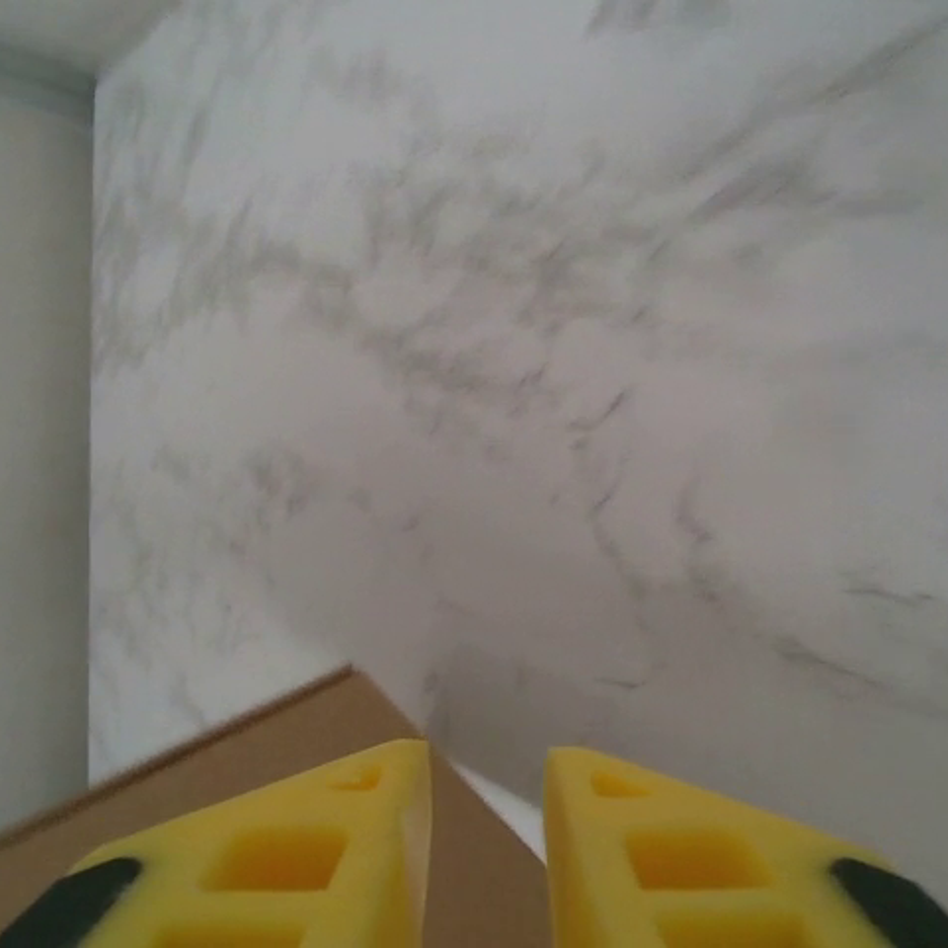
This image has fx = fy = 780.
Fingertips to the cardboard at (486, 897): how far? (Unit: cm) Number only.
14.9
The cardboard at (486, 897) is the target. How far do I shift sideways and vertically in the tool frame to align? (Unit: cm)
left by 0.1, down by 12.6
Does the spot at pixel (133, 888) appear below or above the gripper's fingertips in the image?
below
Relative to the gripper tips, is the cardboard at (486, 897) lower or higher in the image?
lower
